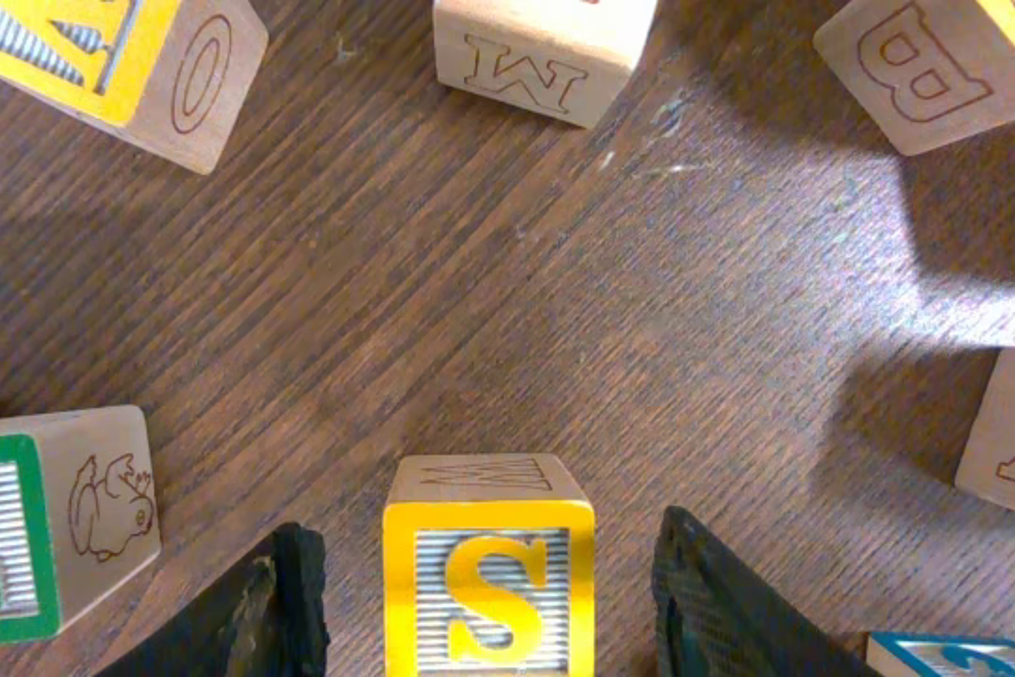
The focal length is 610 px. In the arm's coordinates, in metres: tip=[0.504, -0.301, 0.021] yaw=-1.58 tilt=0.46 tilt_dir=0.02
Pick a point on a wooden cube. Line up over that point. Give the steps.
Wooden cube: at (489, 518)
Going straight down, the gripper lands at: (460, 555)
Error right in the image ~ 0.004 m
Error up in the image ~ 0.008 m
Image right, in the arm's axes = (cos(yaw), sin(yaw)) = (cos(-1.58), sin(-1.58)) = (-0.009, -1.000)
Image up, in the arm's axes = (-sin(yaw), cos(yaw)) = (1.000, -0.009)
Move = error right * image right + error up * image up = 0.004 * (-0.009, -1.000) + 0.008 * (1.000, -0.009) = (0.008, -0.004) m
Target = tip + move = (0.504, -0.301) + (0.008, -0.004) = (0.512, -0.305) m
Length of the move = sqrt(0.008**2 + (-0.004)**2) = 0.009 m
Lined up before the move (within 0.02 m)? 0.009 < 0.02, so yes
